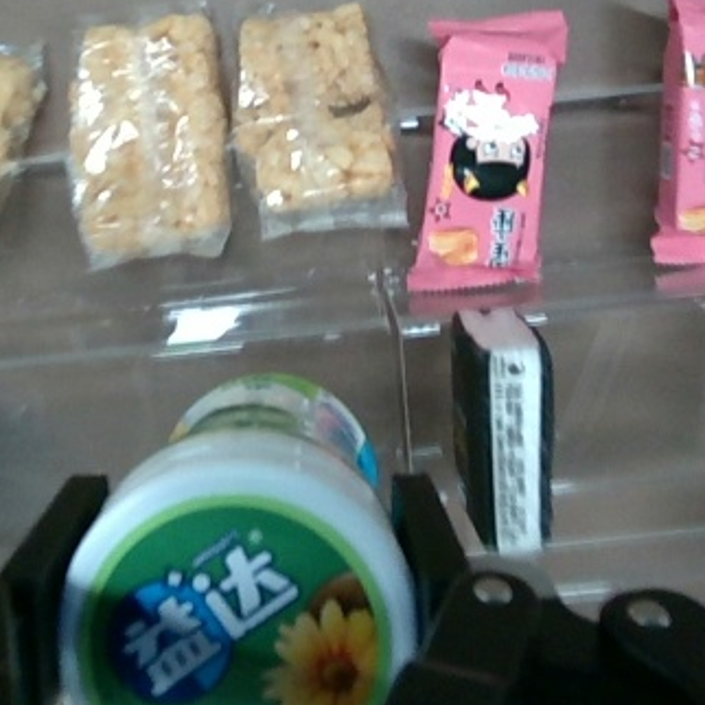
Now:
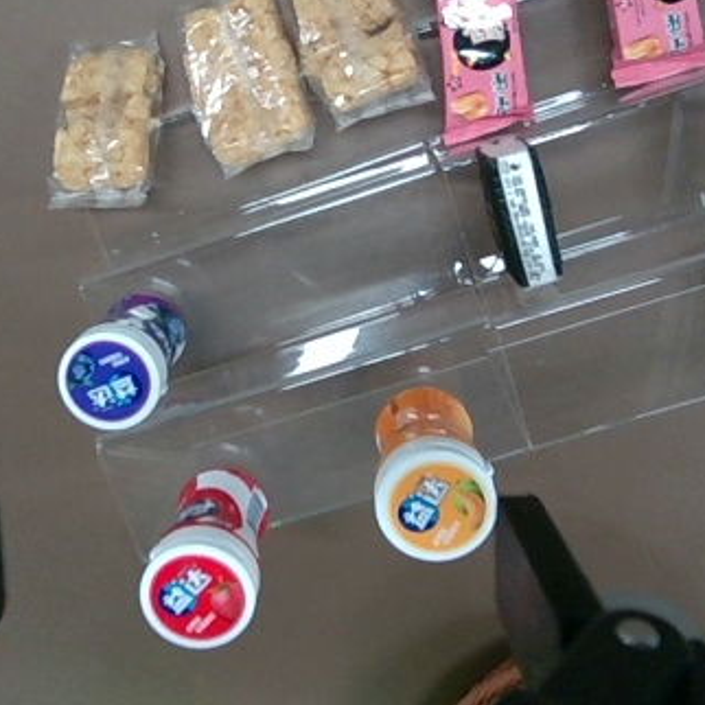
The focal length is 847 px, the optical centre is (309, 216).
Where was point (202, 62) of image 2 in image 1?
[95, 98]
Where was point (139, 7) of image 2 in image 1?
[28, 3]
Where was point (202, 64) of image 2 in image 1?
[94, 102]
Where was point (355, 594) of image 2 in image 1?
out of view
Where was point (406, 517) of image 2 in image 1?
out of view
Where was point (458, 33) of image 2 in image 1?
[460, 142]
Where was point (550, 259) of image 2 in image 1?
[536, 516]
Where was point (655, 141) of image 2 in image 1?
[678, 334]
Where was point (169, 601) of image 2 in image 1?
out of view
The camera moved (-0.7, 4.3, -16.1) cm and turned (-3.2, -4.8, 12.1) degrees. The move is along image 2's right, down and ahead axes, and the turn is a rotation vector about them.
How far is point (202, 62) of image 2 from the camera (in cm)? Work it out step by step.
In image 1: (95, 98)
Lens distortion: small
Corrected for the turn = (95, 98) rotated by (3.2, 4.8, -12.1) degrees = (143, 92)
Disparity in x = 143 - 202 = -59 px
Pixels from centre = 143 - 309 = -166 px
Depth = (focal length * move right - pixels from centre * move ahead) / disparity = (847 * (-0.7) - (-166) * (-16.1)) / (-59) = (-592.9 - 2672.6) / (-59) = -3265.5 / (-59) = 55.3 cm
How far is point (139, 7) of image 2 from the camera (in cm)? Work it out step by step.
In image 1: (28, 3)
Lens distortion: small
Corrected for the turn = (28, 3) rotated by (3.2, 4.8, -12.1) degrees = (59, 14)
Disparity in x = 59 - 139 = -80 px
Pixels from centre = 59 - 309 = -250 px
Depth = (focal length * move right - pixels from centre * move ahead) / disparity = (847 * (-0.7) - (-250) * (-16.1)) / (-80) = (-592.9 - 4025) / (-80) = -4617.9 / (-80) = 57.7 cm
